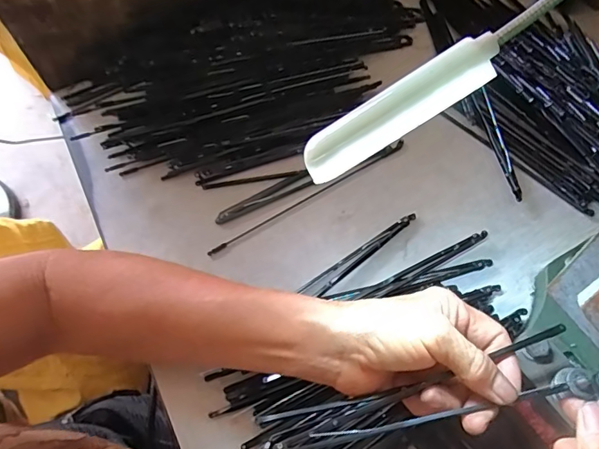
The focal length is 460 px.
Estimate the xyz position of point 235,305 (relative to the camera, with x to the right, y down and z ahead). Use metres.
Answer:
(-0.037, 0.048, 0.274)

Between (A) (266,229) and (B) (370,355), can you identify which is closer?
(B) (370,355)

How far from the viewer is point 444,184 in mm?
404

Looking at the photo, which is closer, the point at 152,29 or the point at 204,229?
the point at 204,229

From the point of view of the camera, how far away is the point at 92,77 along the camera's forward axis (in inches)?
19.92

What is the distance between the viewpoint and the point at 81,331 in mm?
295

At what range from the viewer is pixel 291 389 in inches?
12.46

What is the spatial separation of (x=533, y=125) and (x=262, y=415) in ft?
1.149

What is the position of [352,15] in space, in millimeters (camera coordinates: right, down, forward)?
(59, -231, 501)

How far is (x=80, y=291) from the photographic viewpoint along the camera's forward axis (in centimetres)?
28.9

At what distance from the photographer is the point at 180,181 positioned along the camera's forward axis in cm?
42.8

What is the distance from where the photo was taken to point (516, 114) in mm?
426

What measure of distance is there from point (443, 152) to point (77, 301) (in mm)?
322

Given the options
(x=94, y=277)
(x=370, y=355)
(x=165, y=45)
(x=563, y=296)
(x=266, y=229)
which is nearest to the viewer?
(x=563, y=296)

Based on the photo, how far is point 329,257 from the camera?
0.370 m

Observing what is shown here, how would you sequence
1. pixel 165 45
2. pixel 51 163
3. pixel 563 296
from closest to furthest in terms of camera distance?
pixel 563 296 → pixel 165 45 → pixel 51 163

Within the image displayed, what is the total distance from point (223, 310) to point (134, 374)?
360 millimetres

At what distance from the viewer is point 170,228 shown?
0.408m

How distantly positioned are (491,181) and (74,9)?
0.433 m

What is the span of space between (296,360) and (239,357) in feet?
0.126

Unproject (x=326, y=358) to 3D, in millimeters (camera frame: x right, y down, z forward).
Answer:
(15, 74, 251)

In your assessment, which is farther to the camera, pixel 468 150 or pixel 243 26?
pixel 243 26

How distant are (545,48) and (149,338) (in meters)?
0.456
